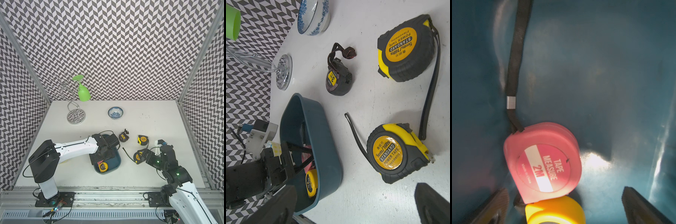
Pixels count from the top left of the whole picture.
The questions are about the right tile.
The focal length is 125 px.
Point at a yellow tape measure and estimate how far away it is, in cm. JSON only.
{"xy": [554, 211], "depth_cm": 11.7}
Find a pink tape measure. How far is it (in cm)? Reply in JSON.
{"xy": [542, 162], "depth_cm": 10.5}
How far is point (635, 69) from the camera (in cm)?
9.1
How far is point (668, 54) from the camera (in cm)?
8.8
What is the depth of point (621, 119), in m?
0.105
